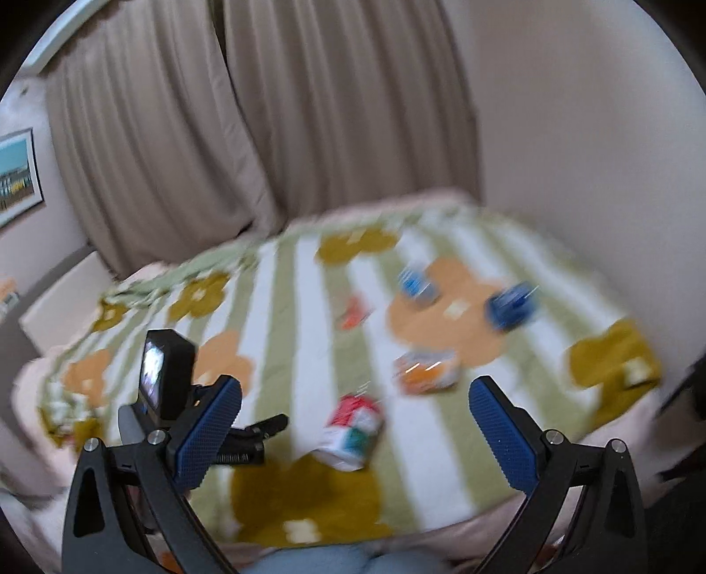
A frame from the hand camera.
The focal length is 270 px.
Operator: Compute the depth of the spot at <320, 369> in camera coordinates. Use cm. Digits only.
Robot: 46.8
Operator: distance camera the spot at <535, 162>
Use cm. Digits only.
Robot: 64.7
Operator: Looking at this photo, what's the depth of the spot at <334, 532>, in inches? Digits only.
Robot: 9.3
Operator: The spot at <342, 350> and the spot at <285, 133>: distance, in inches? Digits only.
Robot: 37.2
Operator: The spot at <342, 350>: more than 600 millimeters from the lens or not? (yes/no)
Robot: No.
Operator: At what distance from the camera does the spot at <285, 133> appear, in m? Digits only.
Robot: 0.951
